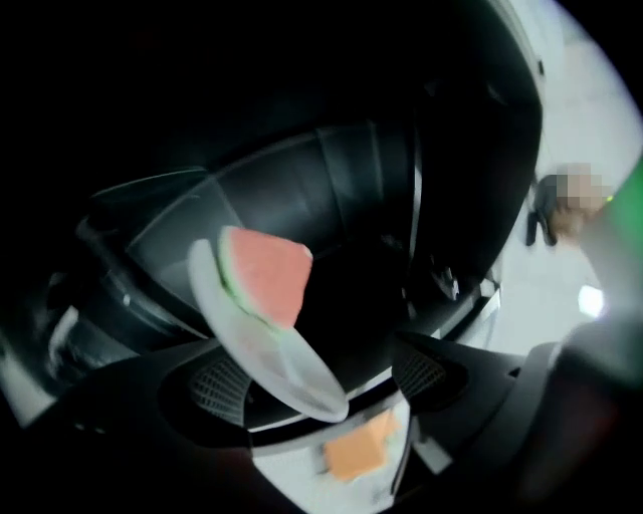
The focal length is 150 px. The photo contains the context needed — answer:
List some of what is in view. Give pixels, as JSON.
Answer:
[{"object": "white plate", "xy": [251, 341]}]

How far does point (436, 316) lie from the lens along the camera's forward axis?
0.228 meters

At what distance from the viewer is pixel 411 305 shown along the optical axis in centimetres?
25.3

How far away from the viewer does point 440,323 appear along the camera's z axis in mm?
220
